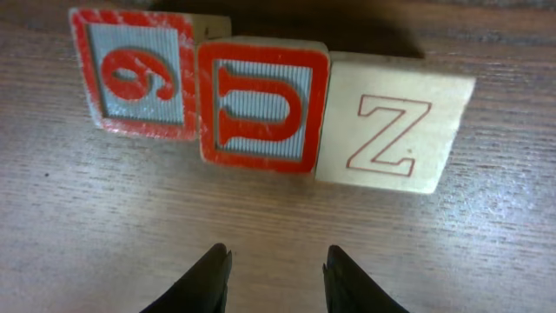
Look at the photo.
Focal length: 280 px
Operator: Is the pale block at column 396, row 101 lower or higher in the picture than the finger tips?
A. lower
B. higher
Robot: B.
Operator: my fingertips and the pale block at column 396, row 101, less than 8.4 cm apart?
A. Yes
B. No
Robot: A.
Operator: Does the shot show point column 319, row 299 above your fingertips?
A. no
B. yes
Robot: A.
